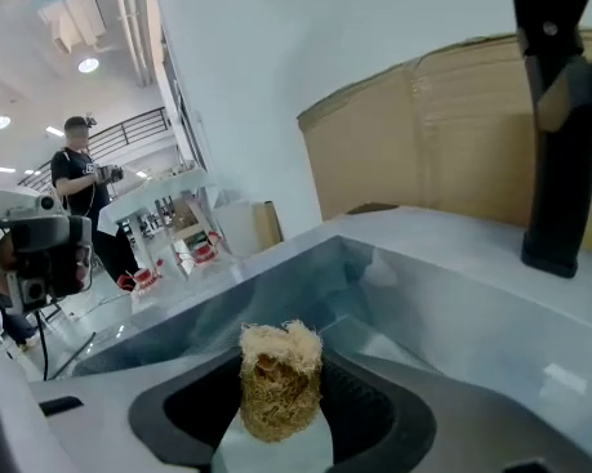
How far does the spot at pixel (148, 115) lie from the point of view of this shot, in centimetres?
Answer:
approximately 462.9 cm
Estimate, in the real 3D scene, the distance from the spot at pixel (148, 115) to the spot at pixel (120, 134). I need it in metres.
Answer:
approximately 1.067 m
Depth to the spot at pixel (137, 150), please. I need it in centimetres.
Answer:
approximately 474.6 cm
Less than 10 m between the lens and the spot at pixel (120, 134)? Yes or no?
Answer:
yes
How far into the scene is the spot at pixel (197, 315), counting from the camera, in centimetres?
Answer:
approximately 16.9 cm
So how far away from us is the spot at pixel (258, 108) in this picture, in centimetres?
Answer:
approximately 59.3 cm
